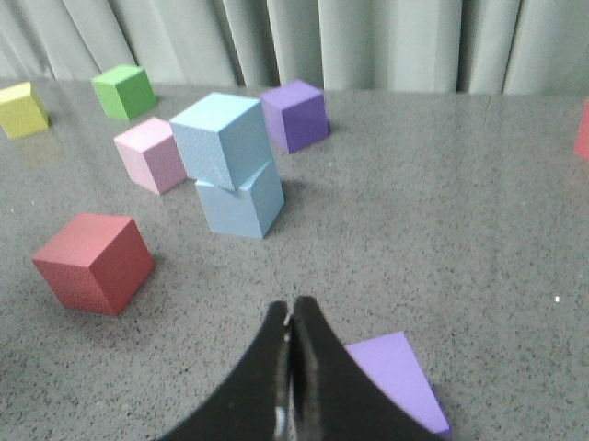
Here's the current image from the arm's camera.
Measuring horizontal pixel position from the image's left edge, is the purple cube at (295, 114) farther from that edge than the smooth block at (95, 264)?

Yes

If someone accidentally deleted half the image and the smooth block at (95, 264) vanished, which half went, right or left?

Left

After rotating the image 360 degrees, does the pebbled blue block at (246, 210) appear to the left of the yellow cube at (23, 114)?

No

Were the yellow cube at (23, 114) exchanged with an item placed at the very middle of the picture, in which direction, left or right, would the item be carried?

Left

